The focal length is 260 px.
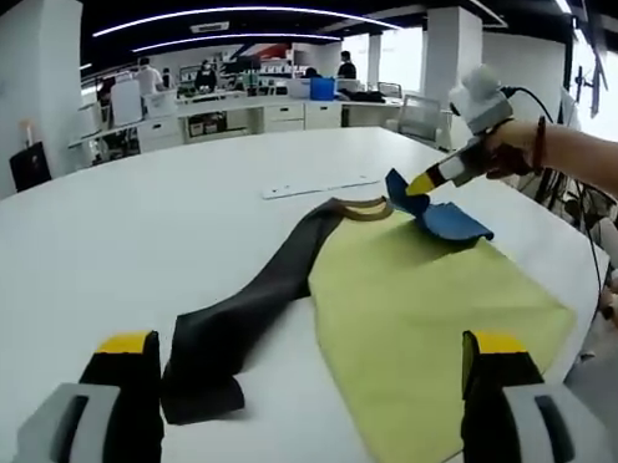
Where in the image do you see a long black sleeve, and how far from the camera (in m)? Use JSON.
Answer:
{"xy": [247, 318], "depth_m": 0.243}

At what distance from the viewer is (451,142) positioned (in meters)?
3.800

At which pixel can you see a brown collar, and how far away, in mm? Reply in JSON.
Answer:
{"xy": [361, 208], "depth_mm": 483}

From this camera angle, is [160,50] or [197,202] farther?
[160,50]

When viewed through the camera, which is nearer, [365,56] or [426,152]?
[426,152]

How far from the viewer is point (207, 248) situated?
0.395m

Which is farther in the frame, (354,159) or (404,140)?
(404,140)

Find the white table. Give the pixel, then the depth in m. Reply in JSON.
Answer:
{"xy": [84, 243], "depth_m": 0.391}

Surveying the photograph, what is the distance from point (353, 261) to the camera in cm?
36.4

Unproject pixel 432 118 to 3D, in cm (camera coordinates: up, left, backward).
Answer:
(124.7, -138.2, -251.4)

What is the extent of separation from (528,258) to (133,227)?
77.0 centimetres

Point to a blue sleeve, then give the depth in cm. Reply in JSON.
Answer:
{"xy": [436, 215], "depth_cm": 47.1}

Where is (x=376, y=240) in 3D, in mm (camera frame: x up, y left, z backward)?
(-15, -107, -409)

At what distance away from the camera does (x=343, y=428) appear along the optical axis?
0.180 m

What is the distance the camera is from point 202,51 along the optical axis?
16.124 feet

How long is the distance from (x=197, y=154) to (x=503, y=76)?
212.00 inches

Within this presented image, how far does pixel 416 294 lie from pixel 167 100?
222.4cm

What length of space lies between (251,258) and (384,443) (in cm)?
29.6

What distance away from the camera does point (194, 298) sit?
1.006 feet

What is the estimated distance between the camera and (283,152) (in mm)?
812

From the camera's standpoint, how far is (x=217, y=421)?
180 millimetres
